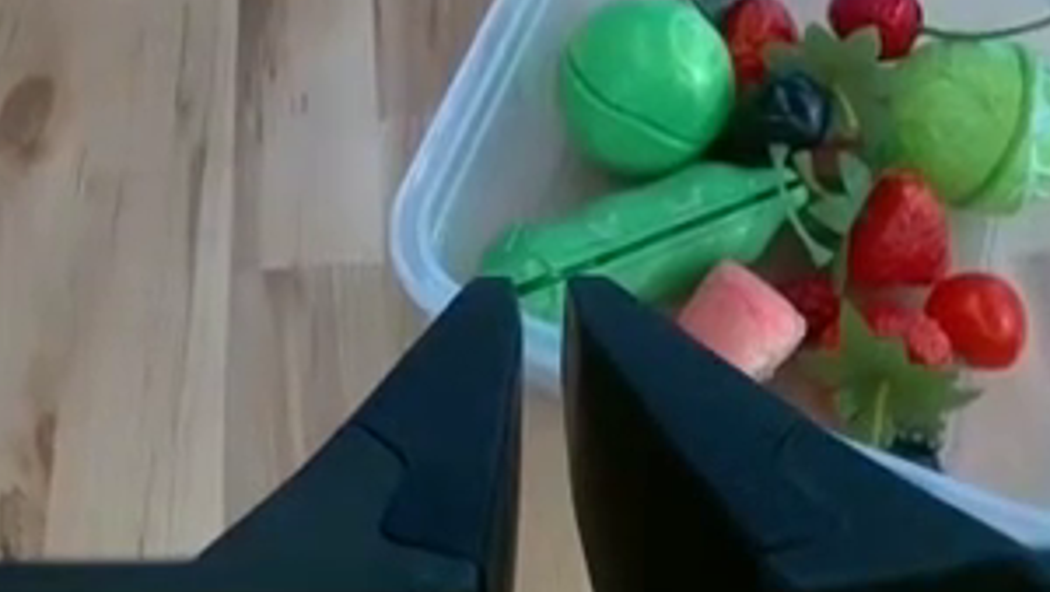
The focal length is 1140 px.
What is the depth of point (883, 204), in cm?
32.0
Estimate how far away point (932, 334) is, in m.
0.307
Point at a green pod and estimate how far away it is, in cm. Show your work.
Pixel: (649, 236)
Opposite edges: (628, 191), (665, 301)
Apparent size = √((665 - 628)² + (301 - 191)²) = 116 px
Physical size ≈ 3.3 cm
Distance = focal length · physical size / apparent size = 1140 · 3.3 / 116 = 32.4 cm
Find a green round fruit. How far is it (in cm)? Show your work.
Pixel: (649, 57)
Opposite edges: (647, 1), (647, 176)
Apparent size = 176 - 1 = 175 px
Physical size ≈ 5.4 cm
Distance = focal length · physical size / apparent size = 1140 · 5.4 / 175 = 35.2 cm
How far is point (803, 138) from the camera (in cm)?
33.3
